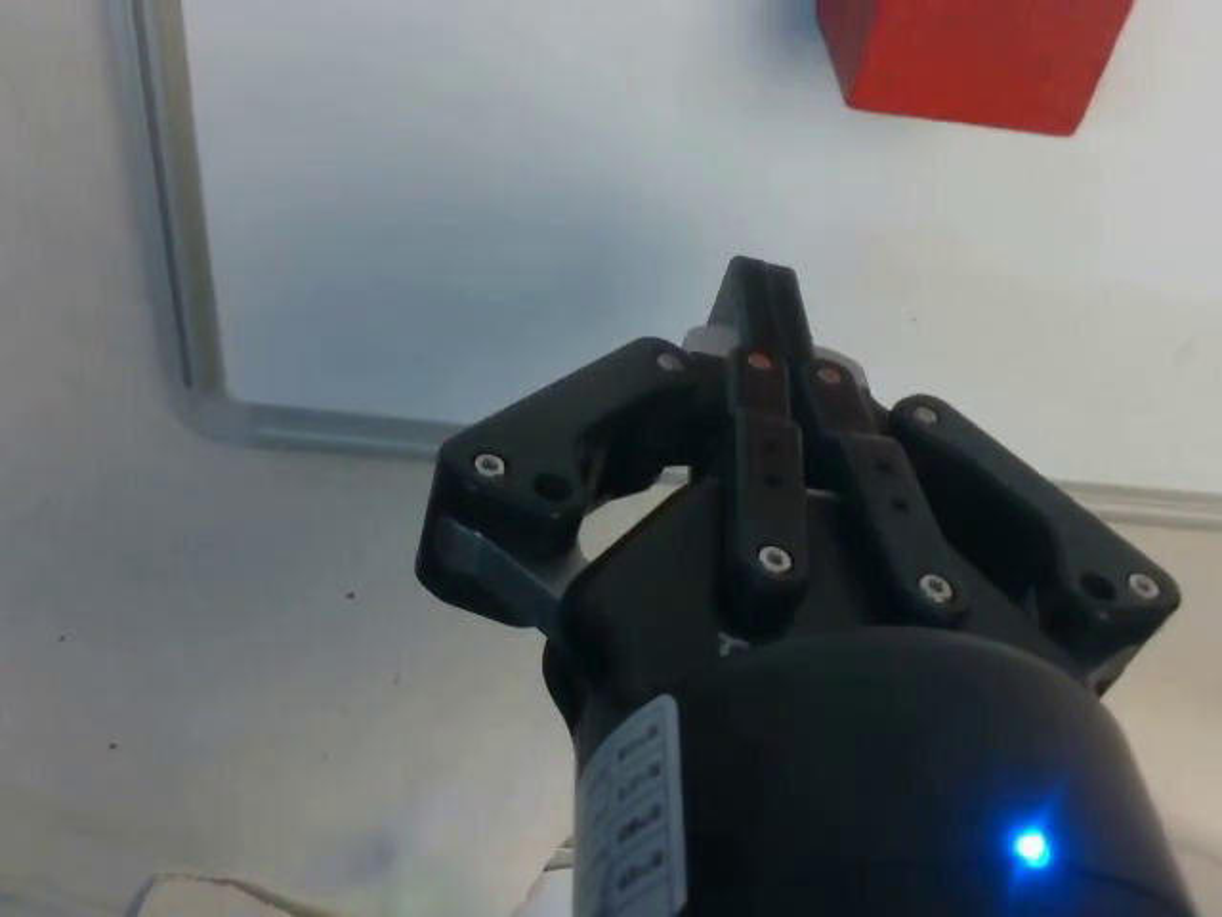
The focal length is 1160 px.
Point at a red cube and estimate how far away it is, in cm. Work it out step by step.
Position in the image: (972, 58)
Edge pixels: (833, 68), (1104, 68)
Size in pixels = 1104 - 833 = 271 px
Real size ≈ 5.4 cm
Distance = focal length × real size / size in pixels = 1160 × 5.4 / 271 = 23.1 cm
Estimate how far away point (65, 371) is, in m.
0.362
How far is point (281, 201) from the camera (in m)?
0.313
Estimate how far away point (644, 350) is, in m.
0.194
